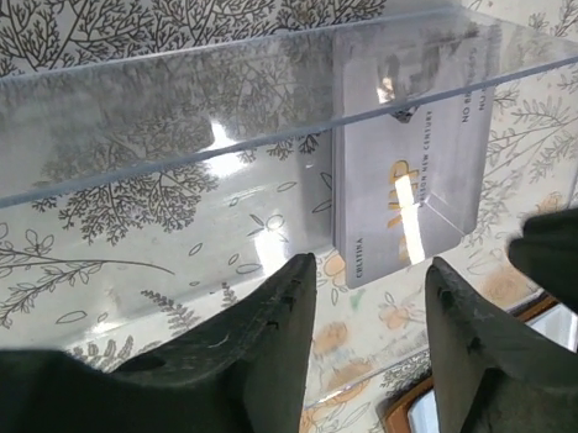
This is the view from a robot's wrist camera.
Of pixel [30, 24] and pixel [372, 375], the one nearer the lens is pixel [30, 24].
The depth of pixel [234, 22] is 15.6 centimetres.
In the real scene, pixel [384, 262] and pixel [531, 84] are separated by 10.7 centimetres, point to point.
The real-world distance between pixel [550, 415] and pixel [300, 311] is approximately 7.8 centimetres.
